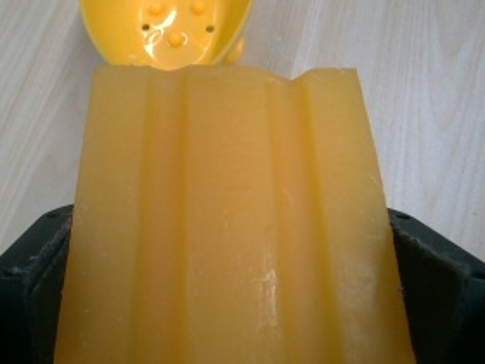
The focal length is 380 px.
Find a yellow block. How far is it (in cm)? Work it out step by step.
Pixel: (232, 311)
Endpoints: (71, 239), (390, 239)
Apparent size = 390 - 71 = 319 px
Physical size ≈ 6.6 cm
Depth = focal length × physical size / apparent size = 380 × 6.6 / 319 = 7.9 cm
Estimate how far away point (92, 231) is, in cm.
7.9
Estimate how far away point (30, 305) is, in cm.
6.5
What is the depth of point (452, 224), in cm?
17.5
